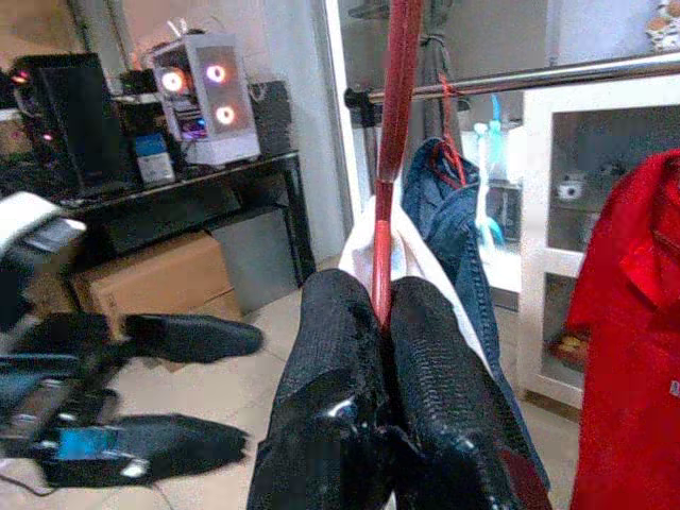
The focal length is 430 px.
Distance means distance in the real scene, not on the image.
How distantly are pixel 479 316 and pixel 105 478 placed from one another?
38.1 centimetres

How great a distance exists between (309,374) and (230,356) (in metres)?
0.19

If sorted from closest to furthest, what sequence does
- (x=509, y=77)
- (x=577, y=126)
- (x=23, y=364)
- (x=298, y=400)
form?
(x=298, y=400) → (x=23, y=364) → (x=509, y=77) → (x=577, y=126)

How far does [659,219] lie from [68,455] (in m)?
0.52

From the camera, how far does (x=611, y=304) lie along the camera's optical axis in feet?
1.64

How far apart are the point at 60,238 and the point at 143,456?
8.7 cm

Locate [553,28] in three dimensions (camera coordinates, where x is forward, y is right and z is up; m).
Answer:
(1.235, 0.624, 0.640)

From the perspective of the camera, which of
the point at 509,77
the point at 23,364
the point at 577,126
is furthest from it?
the point at 577,126

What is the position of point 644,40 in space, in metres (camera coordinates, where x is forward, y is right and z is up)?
(0.929, 0.668, 0.452)

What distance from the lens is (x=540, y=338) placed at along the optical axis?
3.428 ft

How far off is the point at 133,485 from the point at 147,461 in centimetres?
1.1

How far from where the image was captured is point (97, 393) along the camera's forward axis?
0.19 metres

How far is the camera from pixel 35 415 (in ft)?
0.51

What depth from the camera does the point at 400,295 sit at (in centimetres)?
8.6

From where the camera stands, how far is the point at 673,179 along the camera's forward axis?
42.2 centimetres

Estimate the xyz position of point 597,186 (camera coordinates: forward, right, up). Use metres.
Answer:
(0.905, 0.553, 0.132)

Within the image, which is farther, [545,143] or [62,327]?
[545,143]

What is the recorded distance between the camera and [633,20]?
0.94 metres

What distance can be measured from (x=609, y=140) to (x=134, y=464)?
96.6 cm

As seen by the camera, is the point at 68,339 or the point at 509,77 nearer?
the point at 68,339

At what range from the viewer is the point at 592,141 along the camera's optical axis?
863 millimetres

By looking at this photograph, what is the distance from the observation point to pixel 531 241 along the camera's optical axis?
0.98 m

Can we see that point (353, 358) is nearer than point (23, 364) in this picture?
Yes
